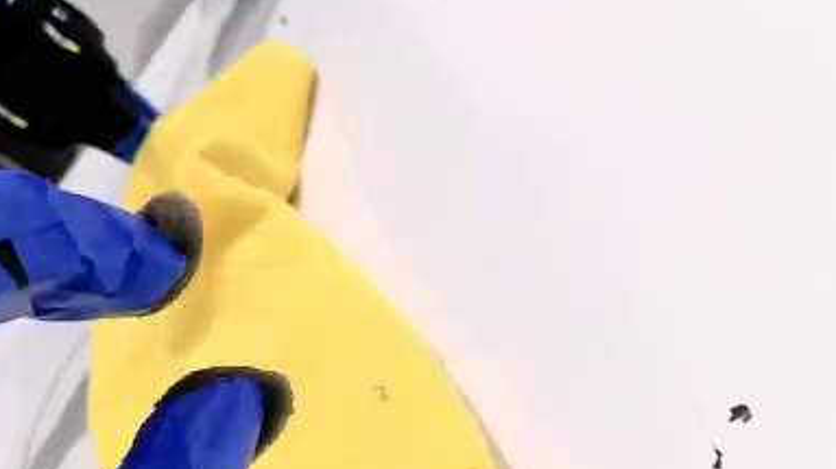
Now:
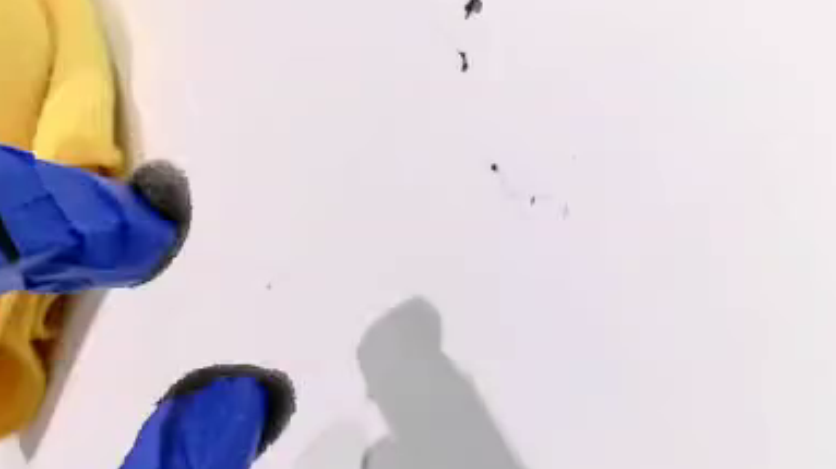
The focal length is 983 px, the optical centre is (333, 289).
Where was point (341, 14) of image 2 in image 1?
[603, 350]
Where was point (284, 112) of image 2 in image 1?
[518, 409]
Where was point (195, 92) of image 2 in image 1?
[431, 342]
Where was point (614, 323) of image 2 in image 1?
out of view
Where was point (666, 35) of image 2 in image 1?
out of view
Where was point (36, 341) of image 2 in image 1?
out of view
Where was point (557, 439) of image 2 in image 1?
out of view
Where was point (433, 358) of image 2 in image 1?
out of view
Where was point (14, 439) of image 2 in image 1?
out of view
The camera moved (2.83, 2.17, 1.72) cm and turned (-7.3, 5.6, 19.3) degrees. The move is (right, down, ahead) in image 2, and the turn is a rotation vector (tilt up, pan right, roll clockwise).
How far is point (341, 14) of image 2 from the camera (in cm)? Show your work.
Match in image 1: (603, 350)
Lens distortion: small
With the camera's turn undone = (603, 350) rotated by (7.3, -5.6, -19.3) degrees = (489, 151)
Shift in x = 489 − 341 = 148 px
Pixels from centre = 489 − 333 = 156 px
Depth = (focal length × move right − pixels from centre × move ahead) / shift = (983 × 2.83 − 156 × 1.72) / 148 = (2781.89 − 268.32) / 148 = 2513.57 / 148 = 17.0 cm
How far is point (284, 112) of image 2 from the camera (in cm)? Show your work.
Match in image 1: (518, 409)
Lens distortion: small
With the camera's turn undone = (518, 409) rotated by (7.3, -5.6, -19.3) degrees = (429, 234)
Shift in x = 429 − 284 = 145 px
Pixels from centre = 429 − 333 = 96 px
Depth = (focal length × move right − pixels from centre × move ahead) / shift = (983 × 2.83 − 96 × 1.72) / 145 = (2781.89 − 165.12) / 145 = 2616.77 / 145 = 18.0 cm
